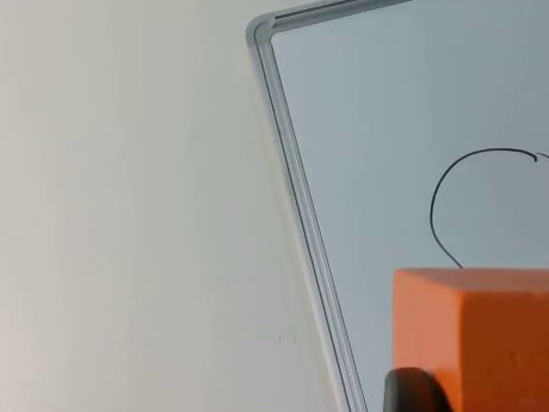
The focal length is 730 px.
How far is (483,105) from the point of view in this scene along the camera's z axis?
507 mm

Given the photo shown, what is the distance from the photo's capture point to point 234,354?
18.34 inches

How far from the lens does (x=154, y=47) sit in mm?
554

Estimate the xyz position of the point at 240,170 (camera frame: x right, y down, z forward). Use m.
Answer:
(-0.024, -0.025, 0.512)

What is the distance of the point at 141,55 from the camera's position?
552mm

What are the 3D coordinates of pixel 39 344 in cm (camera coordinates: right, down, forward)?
(-14.9, 8.8, 48.0)

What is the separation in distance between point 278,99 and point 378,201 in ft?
0.345

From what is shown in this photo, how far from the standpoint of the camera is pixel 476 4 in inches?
21.16

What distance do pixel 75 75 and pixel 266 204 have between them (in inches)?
6.93

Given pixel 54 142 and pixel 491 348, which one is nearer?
pixel 491 348

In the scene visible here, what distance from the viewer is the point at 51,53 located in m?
0.559

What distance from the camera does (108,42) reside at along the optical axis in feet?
1.832

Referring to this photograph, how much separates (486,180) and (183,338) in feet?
0.740

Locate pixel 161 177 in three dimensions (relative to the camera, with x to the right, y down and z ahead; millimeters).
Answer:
(-78, -20, 515)

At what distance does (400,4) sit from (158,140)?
0.205 meters

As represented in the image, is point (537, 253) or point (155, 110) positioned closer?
point (537, 253)

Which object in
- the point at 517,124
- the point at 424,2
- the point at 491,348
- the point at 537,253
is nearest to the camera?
the point at 491,348

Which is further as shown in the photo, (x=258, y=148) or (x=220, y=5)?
(x=220, y=5)

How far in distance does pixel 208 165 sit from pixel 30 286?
141 millimetres

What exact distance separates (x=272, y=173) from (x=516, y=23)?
0.690 feet

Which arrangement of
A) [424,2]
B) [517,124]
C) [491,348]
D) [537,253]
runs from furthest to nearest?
[424,2], [517,124], [537,253], [491,348]

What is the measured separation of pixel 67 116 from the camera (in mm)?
539

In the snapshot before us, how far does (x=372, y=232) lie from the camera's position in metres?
0.482
